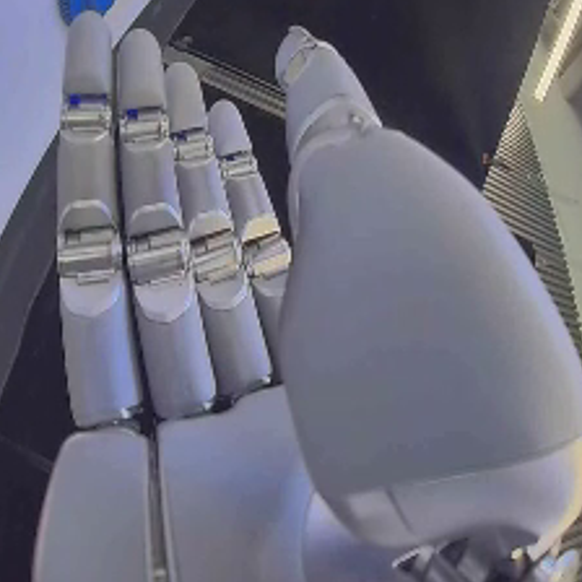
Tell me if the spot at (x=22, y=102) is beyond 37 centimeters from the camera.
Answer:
no
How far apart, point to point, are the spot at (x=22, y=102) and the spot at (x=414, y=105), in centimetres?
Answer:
98.2
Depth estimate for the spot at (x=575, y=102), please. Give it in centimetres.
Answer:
205.0
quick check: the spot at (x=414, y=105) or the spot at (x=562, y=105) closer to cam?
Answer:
spot at (x=414, y=105)
